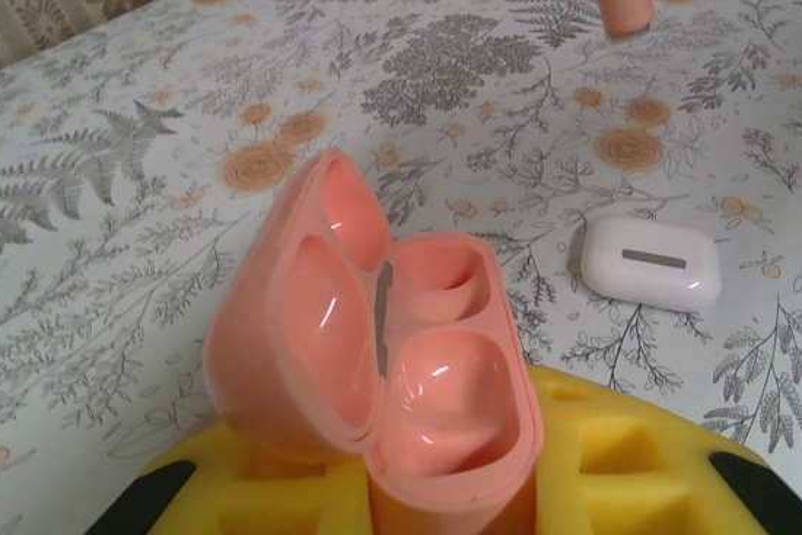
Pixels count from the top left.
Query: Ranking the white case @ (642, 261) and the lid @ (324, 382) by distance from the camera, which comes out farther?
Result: the white case
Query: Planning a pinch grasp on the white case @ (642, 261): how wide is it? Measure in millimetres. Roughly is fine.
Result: 38 millimeters
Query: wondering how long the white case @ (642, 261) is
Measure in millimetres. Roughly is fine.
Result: 58 millimeters
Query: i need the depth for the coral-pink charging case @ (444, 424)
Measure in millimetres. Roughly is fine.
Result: 72 millimeters
